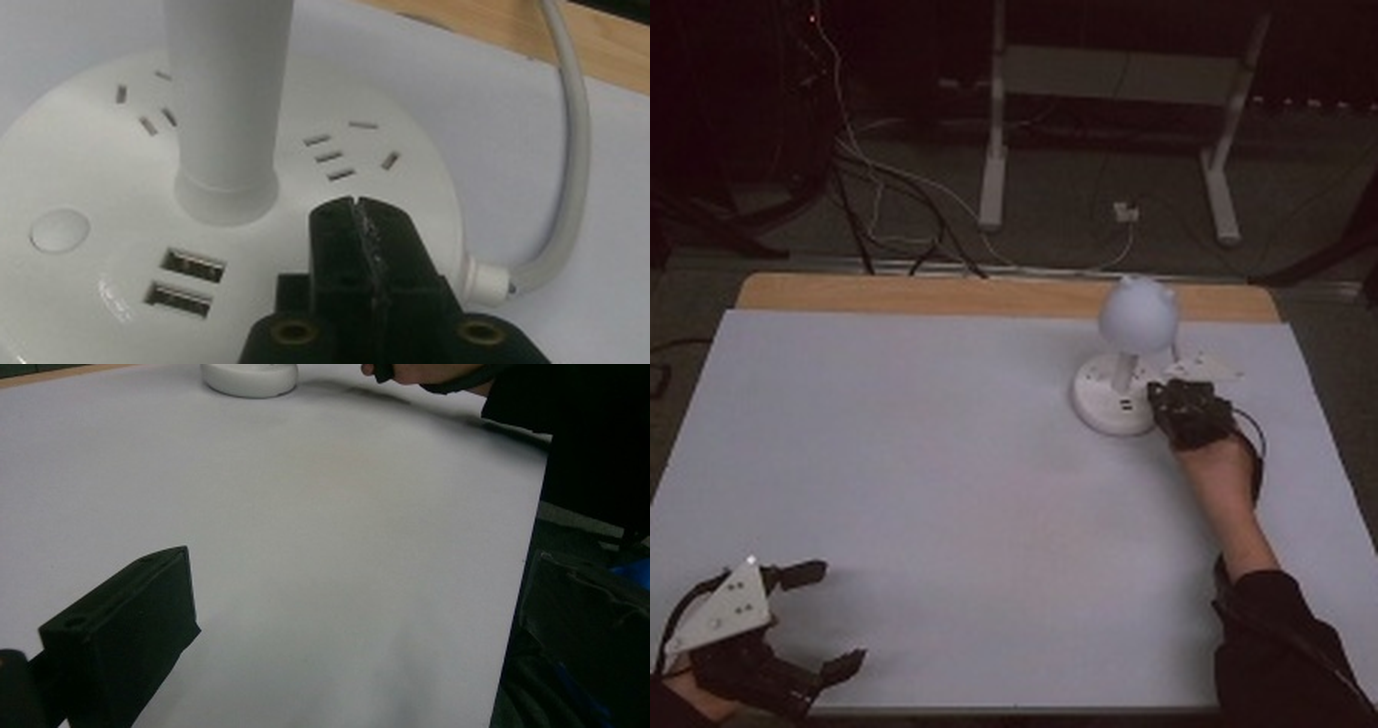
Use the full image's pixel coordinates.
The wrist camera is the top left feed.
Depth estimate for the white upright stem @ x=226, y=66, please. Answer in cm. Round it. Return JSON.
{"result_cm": 9}

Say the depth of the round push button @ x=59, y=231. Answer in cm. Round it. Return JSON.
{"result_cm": 12}

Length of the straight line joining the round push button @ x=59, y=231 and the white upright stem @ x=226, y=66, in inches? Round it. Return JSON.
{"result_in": 2}

